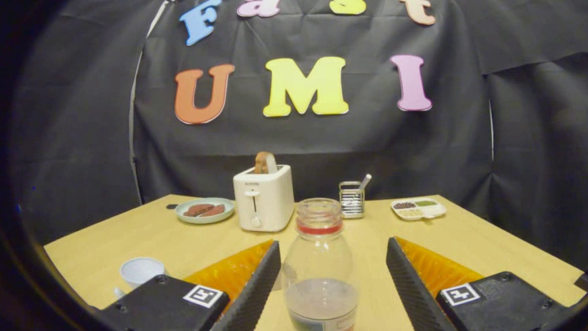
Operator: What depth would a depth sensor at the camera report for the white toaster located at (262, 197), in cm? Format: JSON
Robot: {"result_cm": 53.4}
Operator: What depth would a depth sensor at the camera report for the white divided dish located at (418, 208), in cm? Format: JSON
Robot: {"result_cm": 55.9}
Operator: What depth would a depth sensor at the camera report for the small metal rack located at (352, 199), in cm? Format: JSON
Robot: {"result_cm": 60.7}
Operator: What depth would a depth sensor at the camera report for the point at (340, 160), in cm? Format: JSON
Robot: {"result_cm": 83.0}
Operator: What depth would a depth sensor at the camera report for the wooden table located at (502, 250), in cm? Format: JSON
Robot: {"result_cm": 26.6}
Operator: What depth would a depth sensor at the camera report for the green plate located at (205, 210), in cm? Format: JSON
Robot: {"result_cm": 66.4}
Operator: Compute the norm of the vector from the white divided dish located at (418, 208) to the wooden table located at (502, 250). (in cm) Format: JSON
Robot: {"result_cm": 30.5}
